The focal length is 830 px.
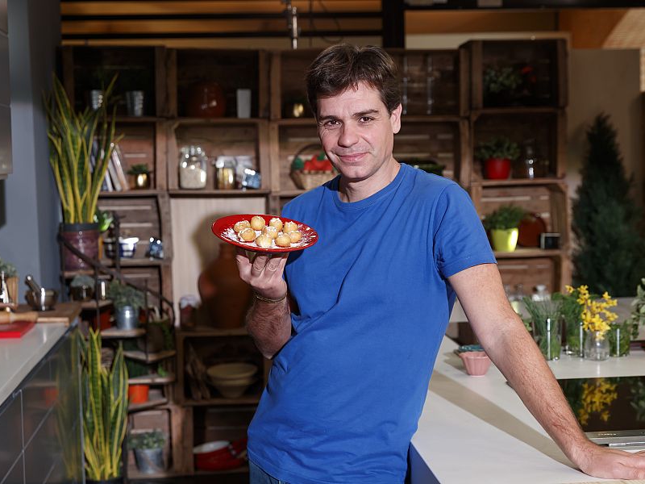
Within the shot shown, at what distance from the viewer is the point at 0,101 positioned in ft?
10.6

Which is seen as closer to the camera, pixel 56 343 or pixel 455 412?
pixel 455 412

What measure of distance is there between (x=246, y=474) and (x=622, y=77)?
3.76m

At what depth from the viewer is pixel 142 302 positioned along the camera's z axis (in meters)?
4.69

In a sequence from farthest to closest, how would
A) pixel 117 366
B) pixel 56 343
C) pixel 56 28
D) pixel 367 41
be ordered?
pixel 367 41 > pixel 56 28 > pixel 117 366 > pixel 56 343

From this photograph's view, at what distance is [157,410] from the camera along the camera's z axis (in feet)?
16.1

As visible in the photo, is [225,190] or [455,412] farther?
[225,190]

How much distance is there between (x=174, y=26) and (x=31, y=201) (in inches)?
147

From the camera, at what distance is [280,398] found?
1.81 meters

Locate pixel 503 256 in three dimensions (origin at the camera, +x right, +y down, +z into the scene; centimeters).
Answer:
(113, 9, 515)

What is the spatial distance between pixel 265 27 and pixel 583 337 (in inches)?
219

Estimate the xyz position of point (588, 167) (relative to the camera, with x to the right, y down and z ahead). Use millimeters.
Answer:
(1861, -521, 5754)

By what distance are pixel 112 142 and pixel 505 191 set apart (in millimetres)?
2542

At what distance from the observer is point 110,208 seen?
5.16m

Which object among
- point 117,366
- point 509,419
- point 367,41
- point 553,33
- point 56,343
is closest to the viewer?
point 509,419

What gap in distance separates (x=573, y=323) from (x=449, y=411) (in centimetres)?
71

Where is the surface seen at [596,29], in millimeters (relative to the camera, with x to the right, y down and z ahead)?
(2636, -2046, 7933)

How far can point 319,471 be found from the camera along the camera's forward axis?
172 cm

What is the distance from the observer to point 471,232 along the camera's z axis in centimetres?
166

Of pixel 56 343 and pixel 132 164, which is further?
pixel 132 164

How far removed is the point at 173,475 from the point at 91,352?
1232 millimetres

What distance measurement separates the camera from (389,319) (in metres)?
1.72

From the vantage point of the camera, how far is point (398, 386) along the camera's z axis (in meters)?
1.73
